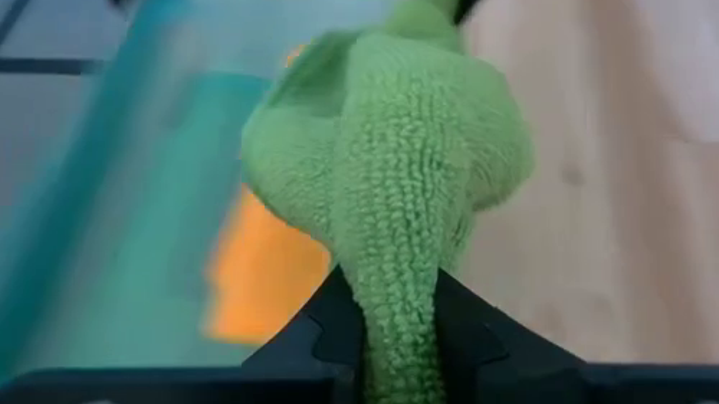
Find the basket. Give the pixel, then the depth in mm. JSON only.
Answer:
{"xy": [89, 217], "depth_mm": 261}

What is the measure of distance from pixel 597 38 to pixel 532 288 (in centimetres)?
18.1

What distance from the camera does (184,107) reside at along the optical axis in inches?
11.51

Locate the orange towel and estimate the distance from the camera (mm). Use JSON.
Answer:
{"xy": [269, 268], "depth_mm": 209}

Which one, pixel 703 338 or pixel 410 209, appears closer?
pixel 410 209

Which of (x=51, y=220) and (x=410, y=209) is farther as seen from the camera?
(x=51, y=220)

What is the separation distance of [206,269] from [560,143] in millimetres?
214

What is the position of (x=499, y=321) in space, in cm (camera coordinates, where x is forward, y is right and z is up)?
(7.2, 2.1, -1.8)

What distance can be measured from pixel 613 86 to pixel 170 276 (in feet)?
0.932

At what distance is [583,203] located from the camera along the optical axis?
258 millimetres

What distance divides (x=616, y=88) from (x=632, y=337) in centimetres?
15.2

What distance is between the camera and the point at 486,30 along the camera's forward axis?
323 mm

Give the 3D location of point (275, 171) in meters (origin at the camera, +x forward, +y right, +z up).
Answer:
(0.120, -0.022, 0.008)

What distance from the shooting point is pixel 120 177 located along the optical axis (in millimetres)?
272

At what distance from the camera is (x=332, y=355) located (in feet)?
0.199

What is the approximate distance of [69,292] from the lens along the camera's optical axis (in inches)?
9.45

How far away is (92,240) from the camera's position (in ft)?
0.834

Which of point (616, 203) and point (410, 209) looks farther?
point (616, 203)

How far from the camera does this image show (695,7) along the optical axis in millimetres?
315
